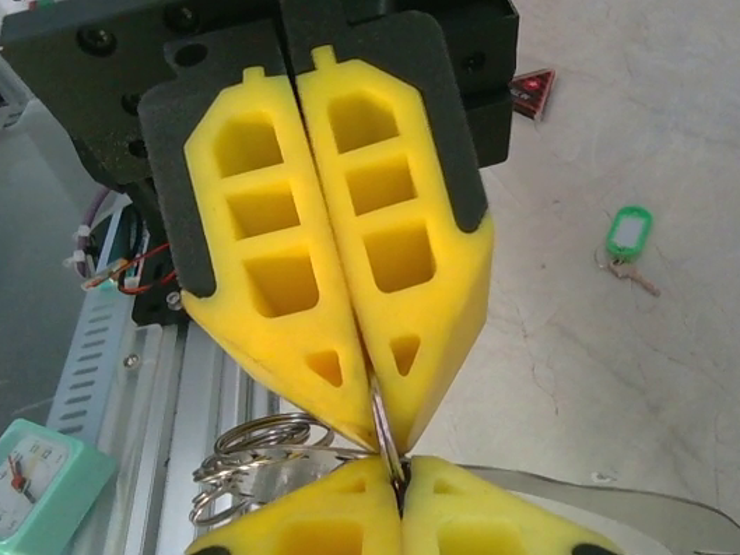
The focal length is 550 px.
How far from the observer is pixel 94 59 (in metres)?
0.105

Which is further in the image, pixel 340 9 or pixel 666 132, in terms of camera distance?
pixel 666 132

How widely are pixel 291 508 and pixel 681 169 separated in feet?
1.291

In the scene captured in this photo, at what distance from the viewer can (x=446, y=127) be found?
89 mm

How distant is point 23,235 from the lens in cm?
48.8

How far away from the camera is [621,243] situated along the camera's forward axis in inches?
13.37

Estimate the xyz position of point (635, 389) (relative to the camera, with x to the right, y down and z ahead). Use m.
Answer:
(0.141, 0.059, 0.284)

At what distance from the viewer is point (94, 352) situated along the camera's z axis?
38.5 cm

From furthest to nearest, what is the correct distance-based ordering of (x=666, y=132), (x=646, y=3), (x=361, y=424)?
(x=646, y=3), (x=666, y=132), (x=361, y=424)

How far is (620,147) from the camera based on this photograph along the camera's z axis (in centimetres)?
40.2

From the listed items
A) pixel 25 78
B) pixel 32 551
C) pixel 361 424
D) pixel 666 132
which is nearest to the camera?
pixel 361 424

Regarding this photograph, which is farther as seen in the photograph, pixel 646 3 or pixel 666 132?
pixel 646 3

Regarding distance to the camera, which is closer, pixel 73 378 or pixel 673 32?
pixel 73 378

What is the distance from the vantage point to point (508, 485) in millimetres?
269

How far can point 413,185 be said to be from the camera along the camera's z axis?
0.089 metres

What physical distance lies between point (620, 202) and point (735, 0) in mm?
292

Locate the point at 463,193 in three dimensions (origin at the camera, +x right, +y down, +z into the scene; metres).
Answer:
(0.015, -0.013, 0.086)

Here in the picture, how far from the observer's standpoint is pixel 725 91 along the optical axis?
0.417 meters

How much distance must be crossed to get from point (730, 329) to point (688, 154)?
150mm

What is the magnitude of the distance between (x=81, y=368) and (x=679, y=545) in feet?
1.201

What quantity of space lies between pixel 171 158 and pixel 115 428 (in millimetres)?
301

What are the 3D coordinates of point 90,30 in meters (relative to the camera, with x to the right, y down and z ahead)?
(-0.050, -0.044, 0.100)

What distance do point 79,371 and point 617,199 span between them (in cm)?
38.5
